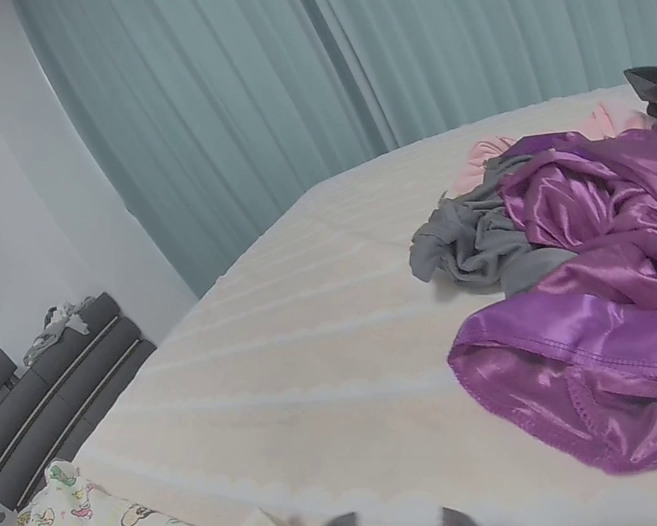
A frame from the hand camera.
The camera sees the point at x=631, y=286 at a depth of 0.101 meters.
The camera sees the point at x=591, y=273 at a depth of 0.120 meters.
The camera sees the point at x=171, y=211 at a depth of 2.004 meters.
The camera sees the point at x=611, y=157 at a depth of 0.156 meters.
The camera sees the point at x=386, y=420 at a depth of 0.164 meters.
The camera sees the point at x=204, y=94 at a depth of 1.589 meters.
